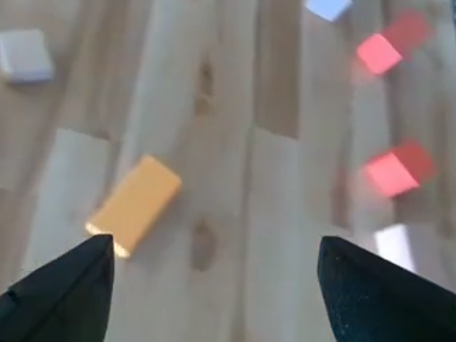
After a 90-degree counterclockwise rotation of the image, is the orange bar positioned above or below the small pale cube near 24,56?

above

If you convert top-origin pixel y to y-up coordinates using y' = height - y, which has the smaller y', the orange bar or the small pale cube near 24,56?

the orange bar

Could a small rightward step, from the camera's view, help line the gripper up with the small pale cube near 24,56?

no

